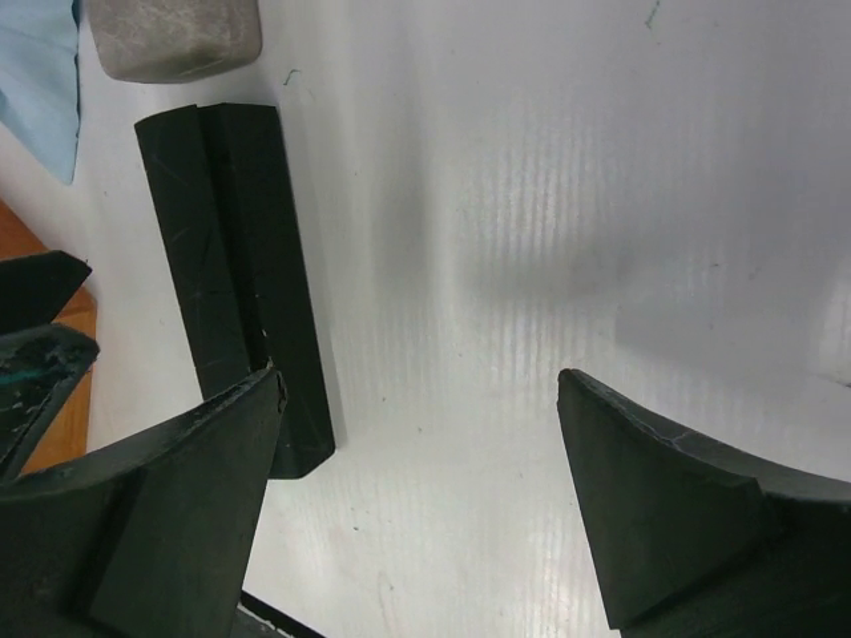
How deep is the light blue cloth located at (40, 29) relative to the fingertips, in the gripper's pointing direction?
(A) 4.6 inches
(B) 8.1 inches
(C) 14.2 inches
(D) 2.6 inches
Answer:
B
left or right for the light blue cloth
(A) left
(B) right
Answer:
A
